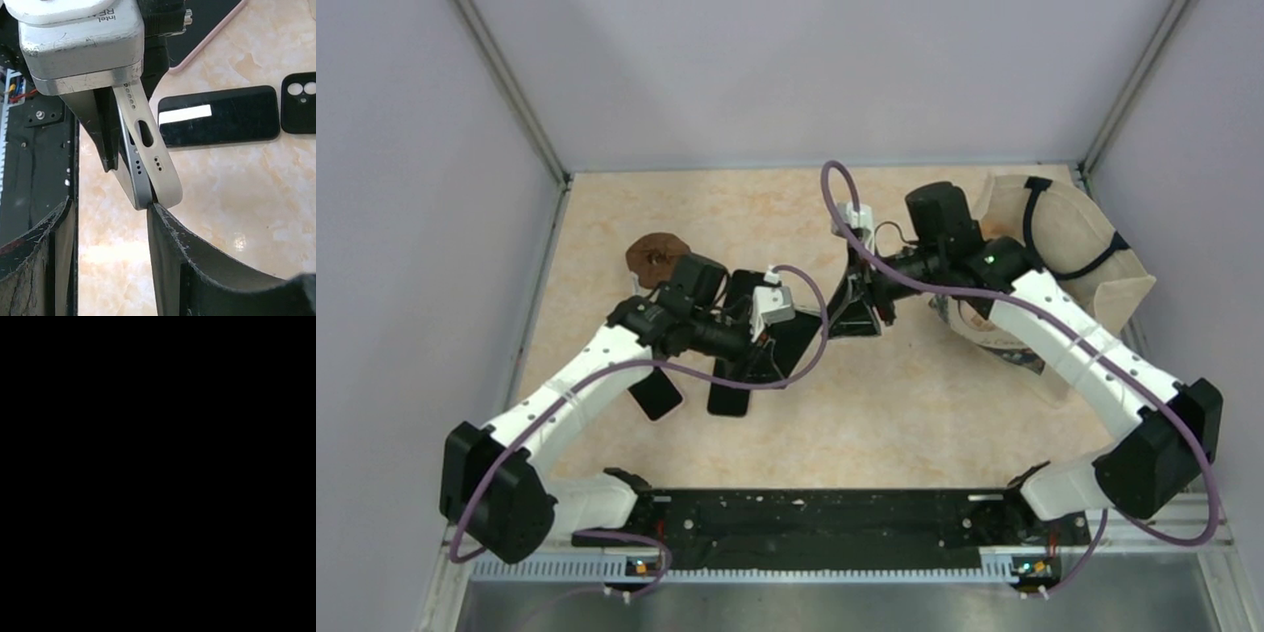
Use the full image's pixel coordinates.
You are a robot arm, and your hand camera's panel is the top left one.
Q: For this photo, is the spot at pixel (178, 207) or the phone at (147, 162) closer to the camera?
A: The phone at (147, 162)
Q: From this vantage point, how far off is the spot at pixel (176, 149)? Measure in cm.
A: 43.7cm
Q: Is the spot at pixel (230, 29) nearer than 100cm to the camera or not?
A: Yes
